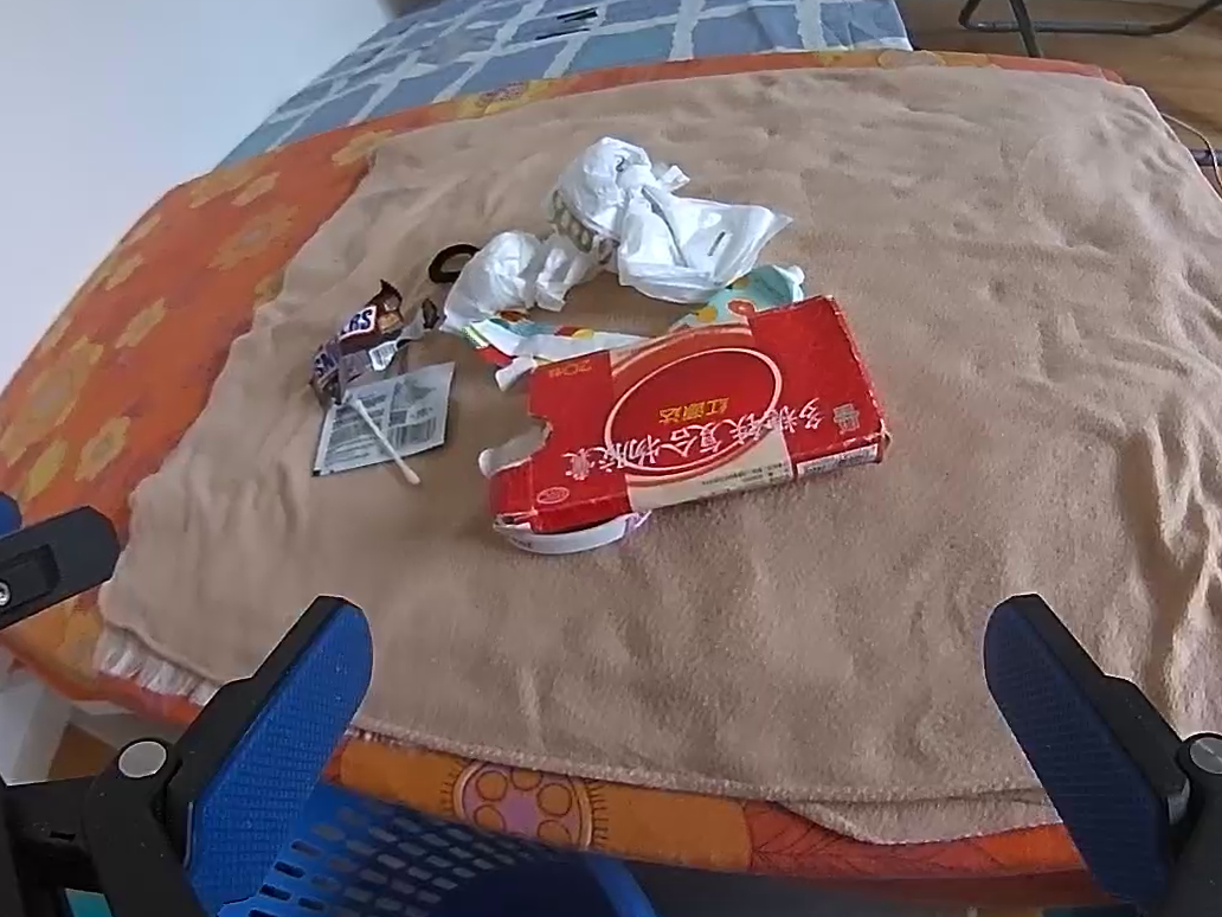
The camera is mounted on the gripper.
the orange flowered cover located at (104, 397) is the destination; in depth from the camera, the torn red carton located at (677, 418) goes farther
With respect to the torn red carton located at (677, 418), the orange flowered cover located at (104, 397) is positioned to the left in the frame.
